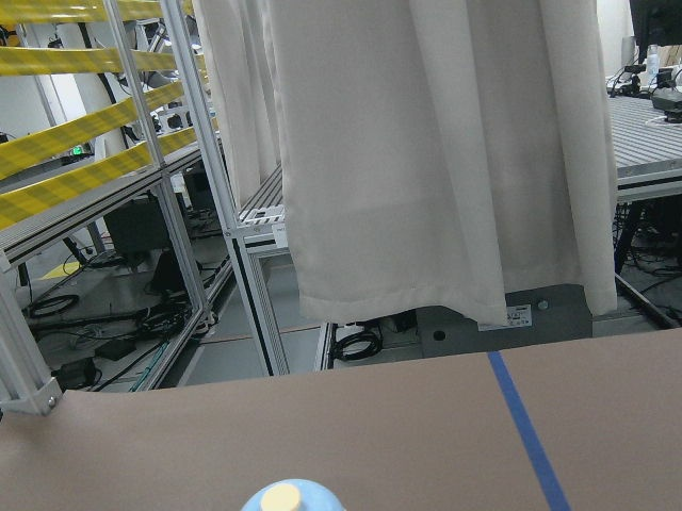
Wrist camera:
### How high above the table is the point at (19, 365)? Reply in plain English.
It's 2.2 in up.

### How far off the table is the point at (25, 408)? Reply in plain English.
Its height is 0.8 in.

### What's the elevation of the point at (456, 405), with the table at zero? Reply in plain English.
Its height is 0.0 in.

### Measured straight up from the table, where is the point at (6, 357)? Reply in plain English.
Its height is 2.7 in.

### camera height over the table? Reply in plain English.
The camera is at 9.0 in.

